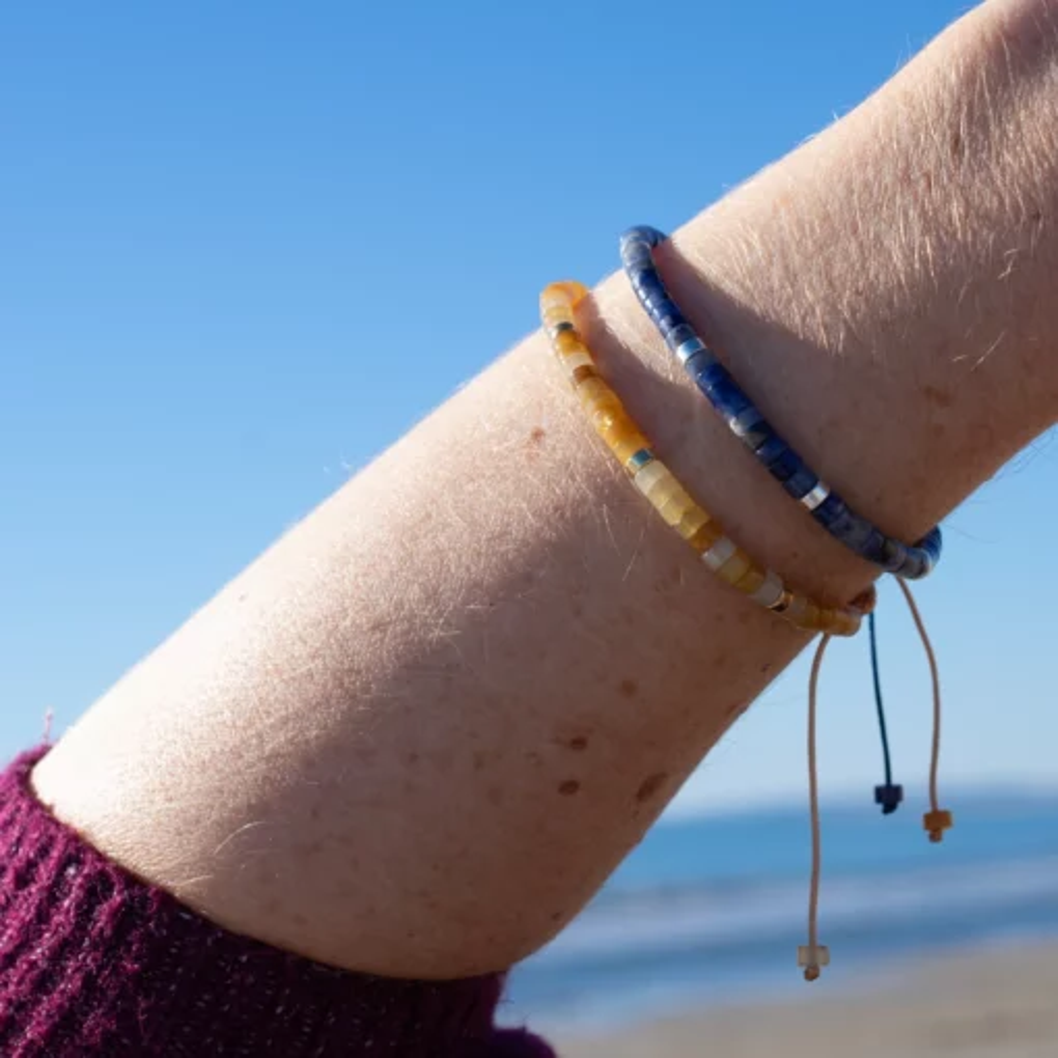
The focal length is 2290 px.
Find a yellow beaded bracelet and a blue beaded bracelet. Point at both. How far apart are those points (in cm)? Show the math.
Yellow beaded bracelet: pixel (669, 486), depth ≈ 32.1 cm
Blue beaded bracelet: pixel (758, 422), depth ≈ 32.0 cm
Offset across the image ≈ 1.5 cm
Depth offset = 32.1 − 32.0 = 0.1 cm
Total distance = √(offset across the image² + depth offset²) = √(1.5² + 0.1²) = 1.5 cm
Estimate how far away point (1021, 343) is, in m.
0.320
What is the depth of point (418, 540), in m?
0.330
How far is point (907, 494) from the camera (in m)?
0.326
